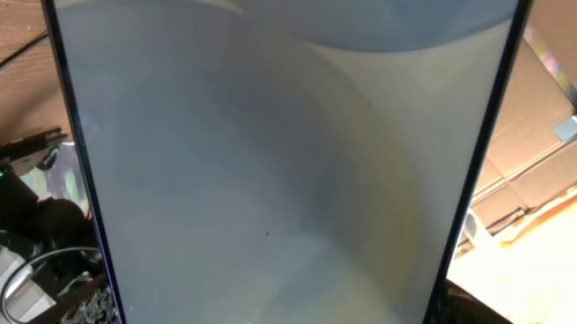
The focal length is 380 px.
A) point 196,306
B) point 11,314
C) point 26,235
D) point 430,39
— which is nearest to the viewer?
point 430,39

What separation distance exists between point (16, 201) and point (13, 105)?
0.125 m

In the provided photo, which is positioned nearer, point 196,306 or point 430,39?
point 430,39

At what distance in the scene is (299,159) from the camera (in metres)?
0.071

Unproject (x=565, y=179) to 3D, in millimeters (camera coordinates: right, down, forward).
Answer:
(669, 43, 915)

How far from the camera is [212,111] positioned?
0.220ft

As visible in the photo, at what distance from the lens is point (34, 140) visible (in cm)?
56.2

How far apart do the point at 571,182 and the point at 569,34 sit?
0.392 metres

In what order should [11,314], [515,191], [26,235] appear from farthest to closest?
[515,191], [11,314], [26,235]

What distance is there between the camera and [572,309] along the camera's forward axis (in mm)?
1018

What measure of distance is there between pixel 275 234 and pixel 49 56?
1.478ft

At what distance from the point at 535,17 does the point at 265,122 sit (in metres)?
0.896

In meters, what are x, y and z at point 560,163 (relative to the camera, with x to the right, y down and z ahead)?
(0.648, 0.004, 0.905)

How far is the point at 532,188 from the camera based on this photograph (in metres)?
0.932

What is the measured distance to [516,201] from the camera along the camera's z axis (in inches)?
37.42

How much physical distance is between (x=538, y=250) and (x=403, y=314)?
1.102 metres

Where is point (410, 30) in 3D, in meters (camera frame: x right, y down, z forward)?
(0.020, -0.021, 0.061)

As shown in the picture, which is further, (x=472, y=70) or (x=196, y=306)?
(x=196, y=306)

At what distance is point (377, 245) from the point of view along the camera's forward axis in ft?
0.263

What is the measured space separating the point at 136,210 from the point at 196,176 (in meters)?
0.015

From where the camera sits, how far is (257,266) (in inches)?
3.24

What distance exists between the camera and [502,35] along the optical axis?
0.061m
